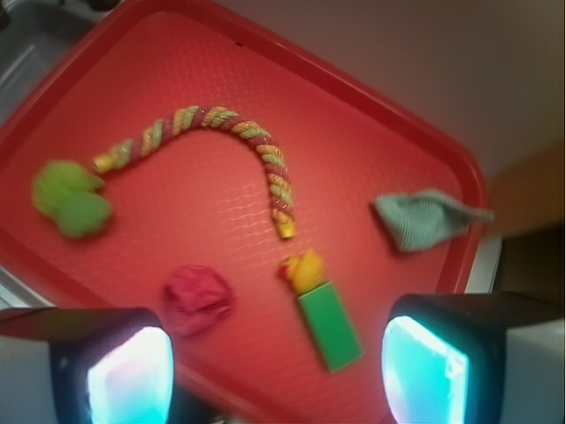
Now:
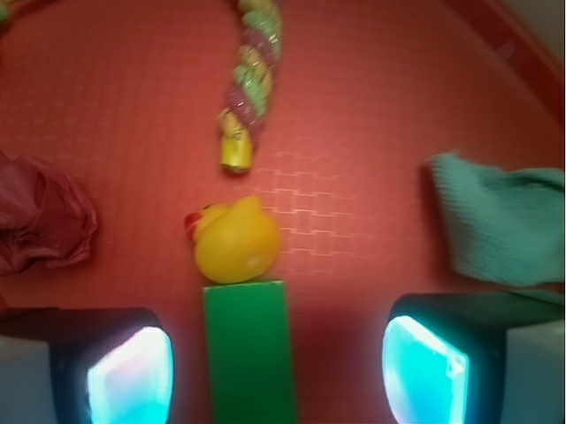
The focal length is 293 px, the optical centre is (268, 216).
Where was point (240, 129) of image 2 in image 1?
[288, 218]
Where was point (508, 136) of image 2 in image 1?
[405, 173]
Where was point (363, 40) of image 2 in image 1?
[320, 147]
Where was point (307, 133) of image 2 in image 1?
[312, 207]
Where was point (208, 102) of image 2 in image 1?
[259, 206]
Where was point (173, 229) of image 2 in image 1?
[268, 275]
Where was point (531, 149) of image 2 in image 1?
[418, 175]
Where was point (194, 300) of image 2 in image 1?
[291, 305]
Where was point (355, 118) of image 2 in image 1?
[331, 191]
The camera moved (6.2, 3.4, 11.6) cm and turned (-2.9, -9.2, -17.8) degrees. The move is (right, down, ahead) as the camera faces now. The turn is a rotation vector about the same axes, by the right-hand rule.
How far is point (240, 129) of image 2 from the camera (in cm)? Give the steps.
Same point in image 1: (288, 218)
Lens distortion: small
Without the rotation = (288, 218) rotated by (2.9, 9.2, 17.8) degrees = (336, 217)
Parallax in x = 336 − 240 = 96 px
Pixels from centre = 336 − 268 = 68 px
Depth = (focal length × move right − pixels from centre × move ahead) / parallax = (293 × 6.2 − 68 × 11.6) / 96 = (1816.6 − 788.8) / 96 = 1027.8 / 96 = 10.7 cm
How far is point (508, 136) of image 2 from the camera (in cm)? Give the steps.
Same point in image 1: (405, 173)
Lens distortion: too large to triangulate
Depth ≈ 13.5 cm
